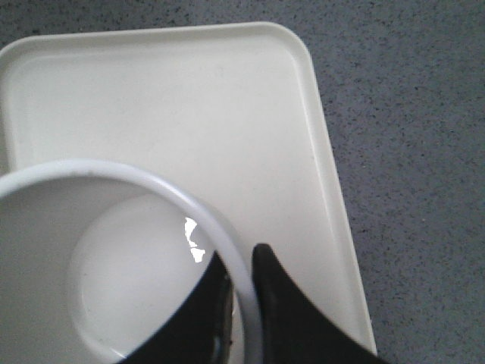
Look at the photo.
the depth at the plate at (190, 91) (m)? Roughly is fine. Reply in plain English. The plate at (190, 91) sits 0.27 metres from the camera.
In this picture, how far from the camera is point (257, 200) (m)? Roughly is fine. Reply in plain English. The range from the camera to point (257, 200) is 0.27 metres.
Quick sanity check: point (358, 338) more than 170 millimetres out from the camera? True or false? True.
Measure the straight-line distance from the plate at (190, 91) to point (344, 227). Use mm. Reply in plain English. distance from the plate at (190, 91) to point (344, 227) is roughly 149 millimetres
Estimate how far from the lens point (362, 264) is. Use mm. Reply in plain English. From the viewpoint of this photo, point (362, 264) is 281 millimetres away.
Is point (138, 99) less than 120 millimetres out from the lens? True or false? False.
